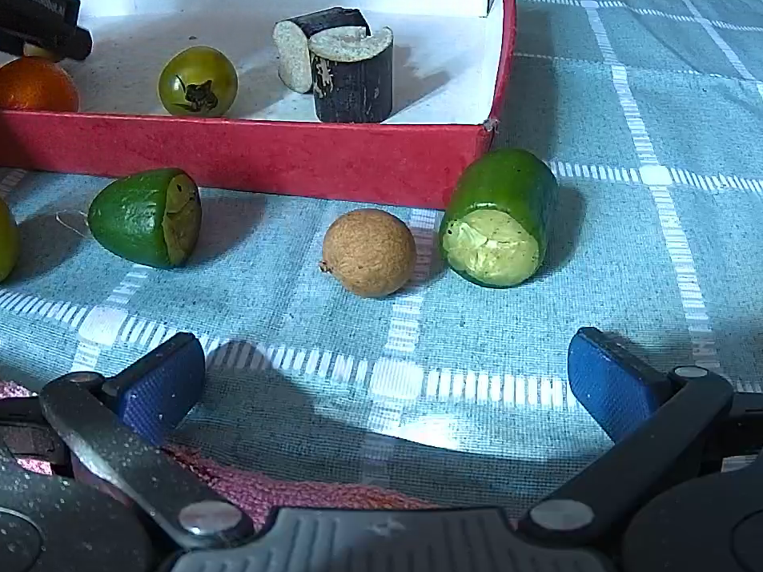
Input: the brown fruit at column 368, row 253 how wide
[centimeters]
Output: Looks like 2.7 centimetres.
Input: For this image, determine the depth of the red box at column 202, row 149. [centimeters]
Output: It's about 20.1 centimetres away.
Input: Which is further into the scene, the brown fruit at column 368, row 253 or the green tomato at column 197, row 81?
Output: The green tomato sits farther back.
